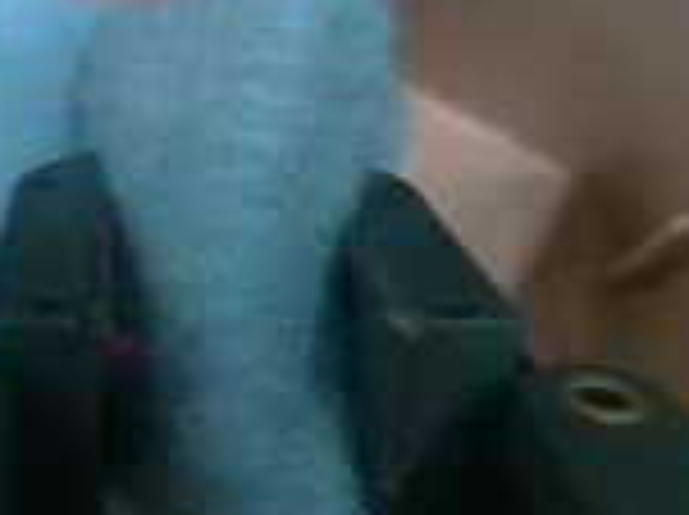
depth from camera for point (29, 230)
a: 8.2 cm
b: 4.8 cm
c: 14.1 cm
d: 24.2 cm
a
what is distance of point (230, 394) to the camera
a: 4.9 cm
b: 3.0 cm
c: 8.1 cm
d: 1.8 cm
c
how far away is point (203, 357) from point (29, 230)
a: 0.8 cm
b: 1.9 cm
b
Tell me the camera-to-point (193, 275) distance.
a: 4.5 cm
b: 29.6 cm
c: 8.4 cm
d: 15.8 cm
c
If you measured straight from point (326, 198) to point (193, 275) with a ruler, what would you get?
1.4 cm.
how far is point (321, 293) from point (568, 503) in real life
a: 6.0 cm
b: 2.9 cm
b
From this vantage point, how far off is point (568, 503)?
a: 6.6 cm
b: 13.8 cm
a
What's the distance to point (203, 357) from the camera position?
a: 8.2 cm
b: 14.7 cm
a
